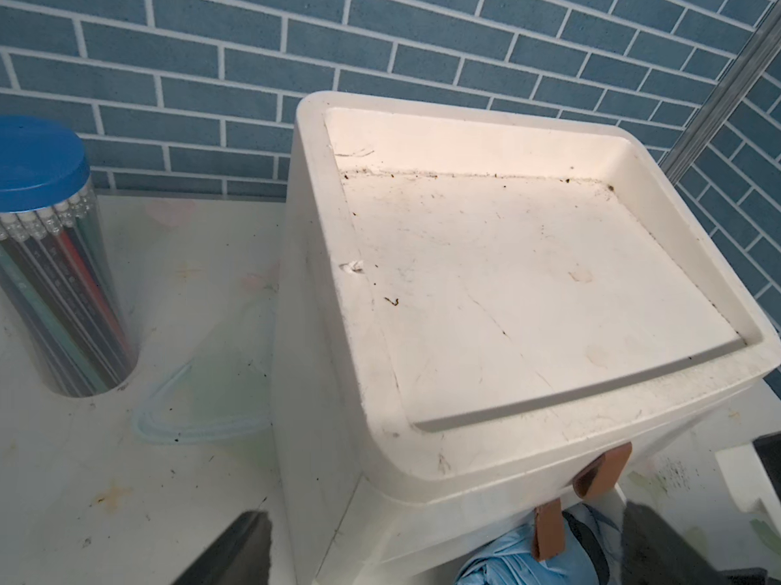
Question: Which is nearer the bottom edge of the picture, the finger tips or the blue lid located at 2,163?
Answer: The finger tips are nearer the bottom of the picture than the blue lid located at 2,163.

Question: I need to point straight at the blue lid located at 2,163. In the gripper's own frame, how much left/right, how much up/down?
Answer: The gripper should go 9.5 inches left and 1.1 inches up.

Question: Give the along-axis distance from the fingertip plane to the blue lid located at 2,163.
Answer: 7.0 inches.

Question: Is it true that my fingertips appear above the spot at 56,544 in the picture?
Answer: Yes.

